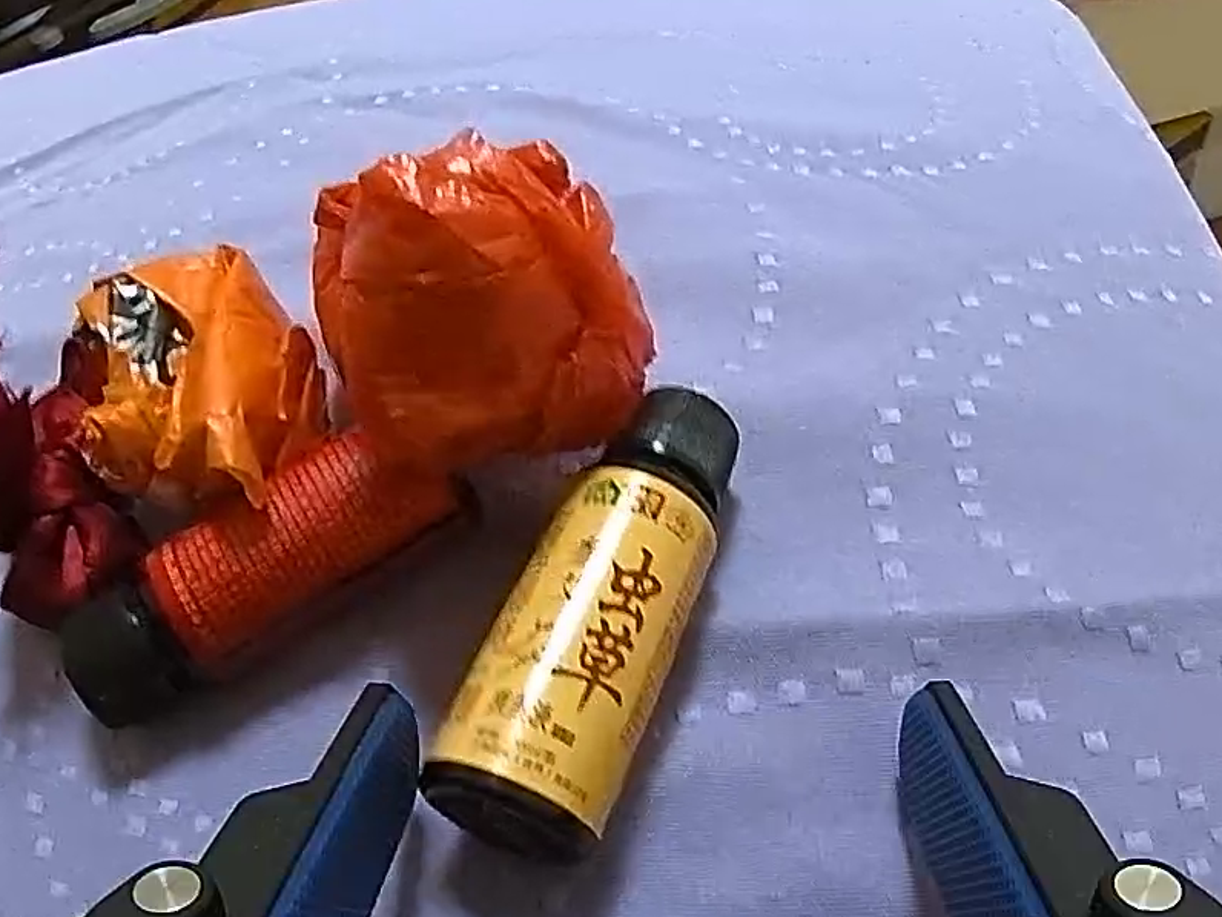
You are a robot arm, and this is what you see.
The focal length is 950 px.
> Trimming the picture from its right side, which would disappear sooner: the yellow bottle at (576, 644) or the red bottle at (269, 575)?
the yellow bottle
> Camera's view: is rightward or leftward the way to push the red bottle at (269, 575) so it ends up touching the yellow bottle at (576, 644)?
rightward
